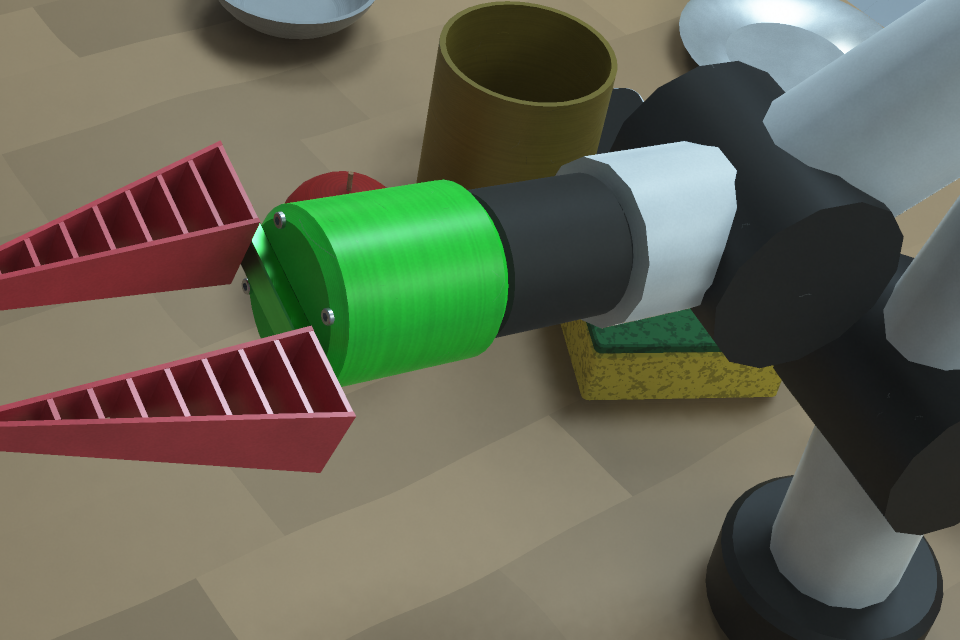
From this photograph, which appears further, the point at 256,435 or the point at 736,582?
the point at 736,582

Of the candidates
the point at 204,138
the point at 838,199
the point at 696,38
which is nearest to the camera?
the point at 838,199

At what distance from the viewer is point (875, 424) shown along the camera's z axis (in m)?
0.619

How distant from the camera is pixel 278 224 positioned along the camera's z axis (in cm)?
48.7

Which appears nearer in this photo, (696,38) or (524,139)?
(524,139)

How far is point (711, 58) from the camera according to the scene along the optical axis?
1.024 metres

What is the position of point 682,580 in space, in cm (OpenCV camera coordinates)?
(8.8, 11.3, 74.1)

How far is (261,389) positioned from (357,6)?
23.08 inches

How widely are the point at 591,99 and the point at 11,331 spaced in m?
0.292

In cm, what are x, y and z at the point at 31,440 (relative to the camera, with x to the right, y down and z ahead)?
(-11.4, 3.1, 43.5)

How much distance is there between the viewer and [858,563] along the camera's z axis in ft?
2.228

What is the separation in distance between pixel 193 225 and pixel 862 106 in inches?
8.64

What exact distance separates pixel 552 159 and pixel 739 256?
0.288m

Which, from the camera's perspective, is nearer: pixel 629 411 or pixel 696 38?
pixel 629 411

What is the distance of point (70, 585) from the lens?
69.1 cm

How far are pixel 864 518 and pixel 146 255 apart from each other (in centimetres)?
32.1

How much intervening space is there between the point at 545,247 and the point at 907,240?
0.479 m

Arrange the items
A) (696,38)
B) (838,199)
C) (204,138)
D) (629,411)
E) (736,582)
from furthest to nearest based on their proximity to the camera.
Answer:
(696,38) → (204,138) → (629,411) → (736,582) → (838,199)

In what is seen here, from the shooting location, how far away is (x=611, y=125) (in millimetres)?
964

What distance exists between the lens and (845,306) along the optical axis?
586 millimetres

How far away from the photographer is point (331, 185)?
0.807 metres

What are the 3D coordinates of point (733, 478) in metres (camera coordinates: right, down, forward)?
(0.118, 0.073, 0.790)

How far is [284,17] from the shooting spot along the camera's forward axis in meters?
1.000
